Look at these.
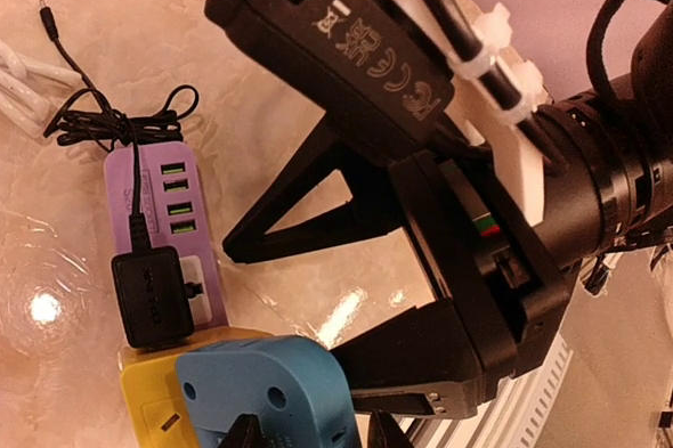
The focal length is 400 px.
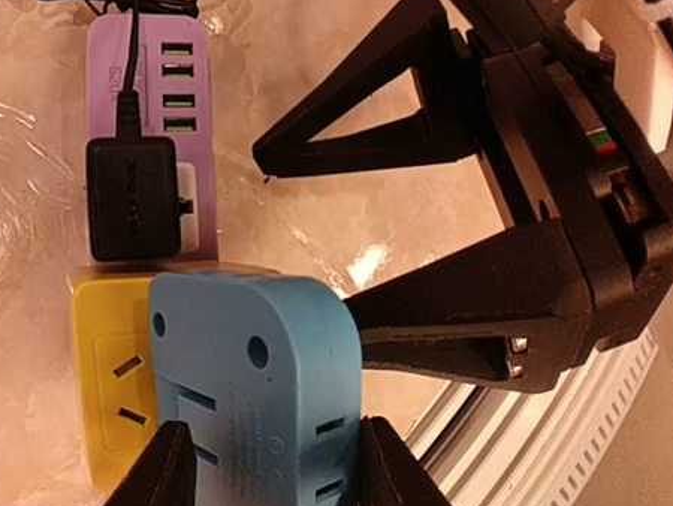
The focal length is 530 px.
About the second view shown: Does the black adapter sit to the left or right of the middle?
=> left
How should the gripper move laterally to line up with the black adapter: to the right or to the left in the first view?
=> left
